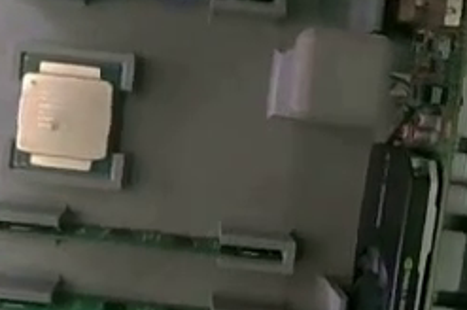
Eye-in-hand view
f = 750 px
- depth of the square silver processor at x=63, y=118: 35 centimeters
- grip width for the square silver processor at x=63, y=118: 4 centimeters
